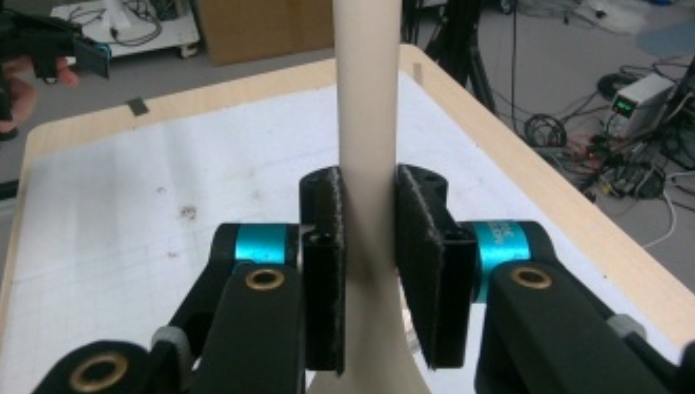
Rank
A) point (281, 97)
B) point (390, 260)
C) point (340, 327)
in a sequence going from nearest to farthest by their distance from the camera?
point (340, 327)
point (390, 260)
point (281, 97)

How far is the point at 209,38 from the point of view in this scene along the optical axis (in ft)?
6.280

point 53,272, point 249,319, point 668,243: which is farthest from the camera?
point 668,243

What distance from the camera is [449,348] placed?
8.2 cm

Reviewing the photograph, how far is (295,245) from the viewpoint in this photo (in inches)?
3.17

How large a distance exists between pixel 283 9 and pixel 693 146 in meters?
1.555

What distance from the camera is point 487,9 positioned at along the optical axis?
2362 millimetres

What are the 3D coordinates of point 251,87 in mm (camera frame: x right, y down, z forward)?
(-141, -160, 659)

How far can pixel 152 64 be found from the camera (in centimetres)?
198.8

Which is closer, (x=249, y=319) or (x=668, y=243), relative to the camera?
(x=249, y=319)

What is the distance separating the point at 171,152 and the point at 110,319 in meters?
0.226

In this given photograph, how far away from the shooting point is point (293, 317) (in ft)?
0.198

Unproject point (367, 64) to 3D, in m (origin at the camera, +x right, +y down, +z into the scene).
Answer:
(0.004, -0.027, 0.091)

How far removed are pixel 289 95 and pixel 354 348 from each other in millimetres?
551

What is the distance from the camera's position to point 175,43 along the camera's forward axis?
194.6 cm

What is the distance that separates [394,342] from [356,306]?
0.040 feet

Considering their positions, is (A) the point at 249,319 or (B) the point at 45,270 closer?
(A) the point at 249,319

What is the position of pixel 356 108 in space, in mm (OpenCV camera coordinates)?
(2, -18, 95)

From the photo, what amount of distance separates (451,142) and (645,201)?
113.6 cm

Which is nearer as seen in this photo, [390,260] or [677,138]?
[390,260]

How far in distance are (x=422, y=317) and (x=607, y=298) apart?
37.6 cm

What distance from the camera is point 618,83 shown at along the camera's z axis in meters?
1.836

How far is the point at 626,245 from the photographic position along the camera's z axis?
1.461ft
